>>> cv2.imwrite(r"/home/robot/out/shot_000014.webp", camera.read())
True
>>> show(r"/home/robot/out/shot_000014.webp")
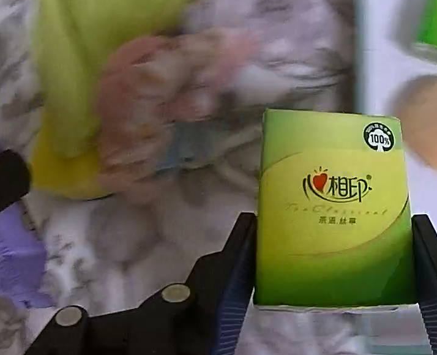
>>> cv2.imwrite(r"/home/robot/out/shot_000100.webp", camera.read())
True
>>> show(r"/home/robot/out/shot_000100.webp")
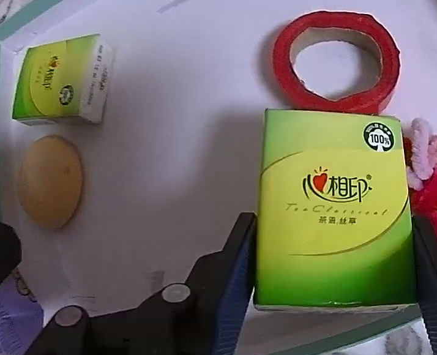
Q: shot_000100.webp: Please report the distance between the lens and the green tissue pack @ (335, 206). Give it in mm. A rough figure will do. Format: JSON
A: {"value_mm": 101}
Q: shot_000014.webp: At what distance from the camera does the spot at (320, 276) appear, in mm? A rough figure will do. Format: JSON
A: {"value_mm": 96}
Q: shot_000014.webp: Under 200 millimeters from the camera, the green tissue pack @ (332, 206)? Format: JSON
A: {"value": true}
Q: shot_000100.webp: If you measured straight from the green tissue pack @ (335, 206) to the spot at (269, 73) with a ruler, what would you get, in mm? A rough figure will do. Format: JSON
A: {"value_mm": 94}
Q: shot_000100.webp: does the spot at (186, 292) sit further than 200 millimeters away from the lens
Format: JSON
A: {"value": false}
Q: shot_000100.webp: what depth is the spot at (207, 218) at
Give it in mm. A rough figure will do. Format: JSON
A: {"value_mm": 173}
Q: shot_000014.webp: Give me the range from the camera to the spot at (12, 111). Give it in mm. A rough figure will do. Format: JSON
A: {"value_mm": 294}
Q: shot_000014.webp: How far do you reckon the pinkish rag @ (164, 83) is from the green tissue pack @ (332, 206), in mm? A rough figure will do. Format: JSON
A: {"value_mm": 96}
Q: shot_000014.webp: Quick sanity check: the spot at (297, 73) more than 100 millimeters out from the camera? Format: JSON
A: {"value": true}
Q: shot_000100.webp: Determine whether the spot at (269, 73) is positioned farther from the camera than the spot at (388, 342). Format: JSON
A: {"value": true}
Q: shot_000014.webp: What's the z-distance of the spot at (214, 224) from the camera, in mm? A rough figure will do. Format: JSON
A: {"value_mm": 204}
